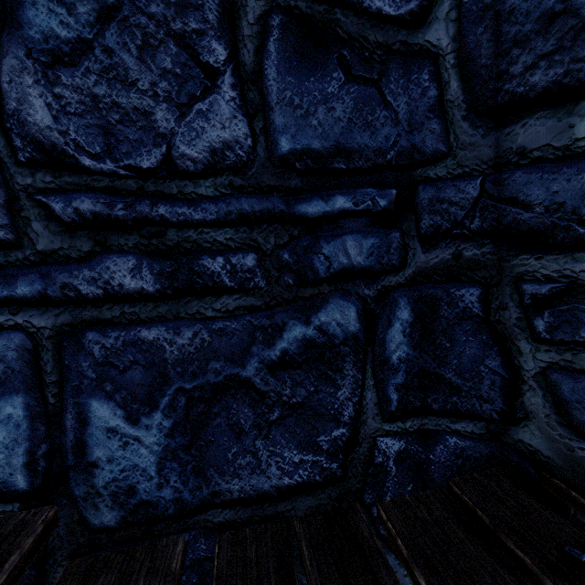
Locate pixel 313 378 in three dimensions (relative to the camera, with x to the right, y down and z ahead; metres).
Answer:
(0.09, 0.35, 1.18)

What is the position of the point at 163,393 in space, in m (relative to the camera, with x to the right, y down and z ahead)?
(-0.48, 0.37, 1.08)

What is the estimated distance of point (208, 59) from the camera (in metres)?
1.00

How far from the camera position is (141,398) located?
3.50 ft

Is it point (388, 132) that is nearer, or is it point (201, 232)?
point (201, 232)

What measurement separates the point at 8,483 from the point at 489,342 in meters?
1.85

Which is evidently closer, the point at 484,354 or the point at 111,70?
the point at 111,70

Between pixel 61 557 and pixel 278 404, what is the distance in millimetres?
947

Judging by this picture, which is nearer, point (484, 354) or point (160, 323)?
point (160, 323)

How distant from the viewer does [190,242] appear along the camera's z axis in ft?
3.43

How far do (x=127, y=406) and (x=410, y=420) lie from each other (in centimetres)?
115

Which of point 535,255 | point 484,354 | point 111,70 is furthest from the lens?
point 484,354

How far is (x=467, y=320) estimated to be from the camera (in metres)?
1.20

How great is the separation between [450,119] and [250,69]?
0.77m

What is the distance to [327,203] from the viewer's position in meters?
1.12

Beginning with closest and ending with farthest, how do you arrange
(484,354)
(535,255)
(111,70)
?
(111,70)
(535,255)
(484,354)

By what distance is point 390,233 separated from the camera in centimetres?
118

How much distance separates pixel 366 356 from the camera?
1214 mm

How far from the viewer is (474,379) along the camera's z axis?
1225 mm

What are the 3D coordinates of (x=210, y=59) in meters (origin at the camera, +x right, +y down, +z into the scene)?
(-0.28, -0.80, 1.00)

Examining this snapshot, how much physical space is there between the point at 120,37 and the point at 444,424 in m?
1.89

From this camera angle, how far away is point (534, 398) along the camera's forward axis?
3.65 feet

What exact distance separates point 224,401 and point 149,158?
3.00ft
